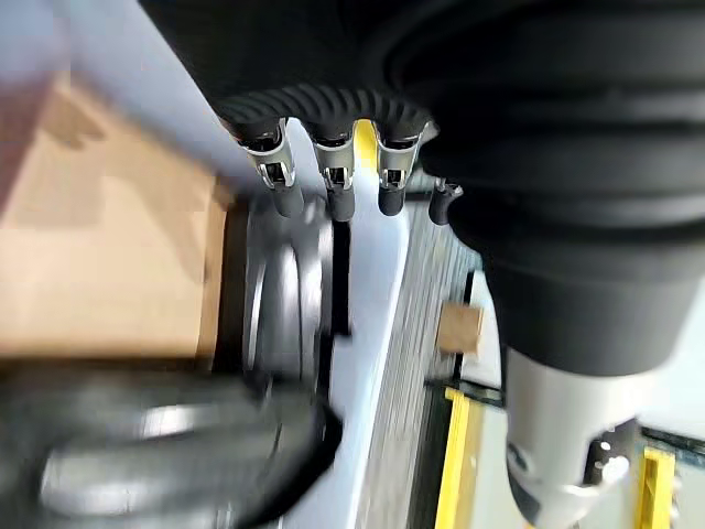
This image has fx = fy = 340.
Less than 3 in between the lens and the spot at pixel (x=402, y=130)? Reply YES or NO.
NO
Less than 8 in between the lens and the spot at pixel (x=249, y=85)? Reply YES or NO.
YES
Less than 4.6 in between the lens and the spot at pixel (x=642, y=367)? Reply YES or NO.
YES
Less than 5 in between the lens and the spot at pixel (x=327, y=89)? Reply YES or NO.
YES
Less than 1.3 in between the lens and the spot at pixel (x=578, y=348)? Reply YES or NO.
NO
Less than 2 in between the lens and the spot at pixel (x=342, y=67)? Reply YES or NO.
NO
